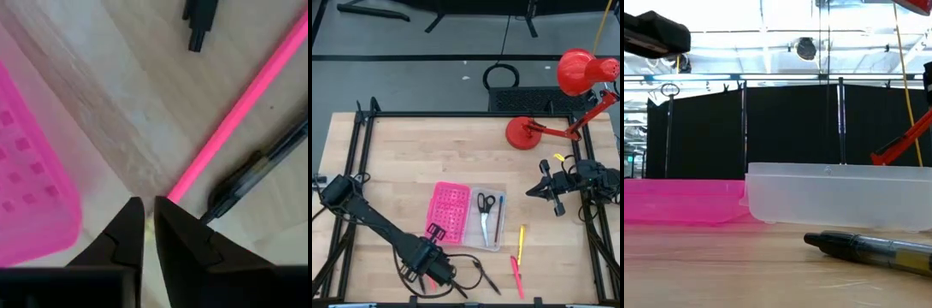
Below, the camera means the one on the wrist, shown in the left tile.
Tell me the distance from the viewpoint to the pink pencil at [246, 101]. (in m)
0.136 m
Distance and direction, both horizontal and vertical, from the gripper's aim to the pink pencil at [246, 101] in m?
0.052 m right, 0.035 m up
